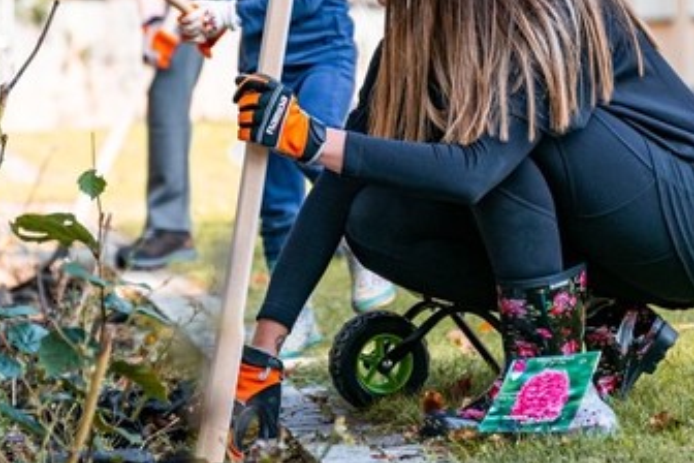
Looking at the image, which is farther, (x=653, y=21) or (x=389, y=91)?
(x=653, y=21)

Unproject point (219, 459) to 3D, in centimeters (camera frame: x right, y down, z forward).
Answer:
(-21, 37, 354)

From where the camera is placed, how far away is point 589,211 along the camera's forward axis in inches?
159

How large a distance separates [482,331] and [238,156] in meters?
7.52

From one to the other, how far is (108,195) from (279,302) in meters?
5.49

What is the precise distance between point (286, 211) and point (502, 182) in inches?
78.8

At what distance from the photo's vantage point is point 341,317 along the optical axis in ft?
19.7

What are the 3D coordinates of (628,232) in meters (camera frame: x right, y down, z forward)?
(0.53, 0.00, 4.07)

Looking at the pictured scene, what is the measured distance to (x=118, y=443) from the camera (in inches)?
156

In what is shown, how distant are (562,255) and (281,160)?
1.97 m

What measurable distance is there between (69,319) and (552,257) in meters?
1.14

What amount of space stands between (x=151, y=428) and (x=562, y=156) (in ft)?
3.13

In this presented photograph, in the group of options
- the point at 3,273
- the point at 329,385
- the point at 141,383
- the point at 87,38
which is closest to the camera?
the point at 141,383

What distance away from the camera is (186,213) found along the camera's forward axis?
7367 millimetres

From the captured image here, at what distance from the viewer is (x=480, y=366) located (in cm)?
490

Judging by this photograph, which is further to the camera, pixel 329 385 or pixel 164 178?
pixel 164 178

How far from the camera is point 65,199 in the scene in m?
9.28

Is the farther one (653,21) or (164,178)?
(653,21)

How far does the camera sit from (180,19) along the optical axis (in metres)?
5.08

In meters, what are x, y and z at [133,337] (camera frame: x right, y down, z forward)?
(-0.54, 0.27, 5.41)

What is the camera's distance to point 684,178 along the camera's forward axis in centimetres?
413

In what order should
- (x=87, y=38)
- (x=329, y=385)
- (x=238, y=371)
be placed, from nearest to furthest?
(x=238, y=371)
(x=329, y=385)
(x=87, y=38)

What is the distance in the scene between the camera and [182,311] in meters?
5.85
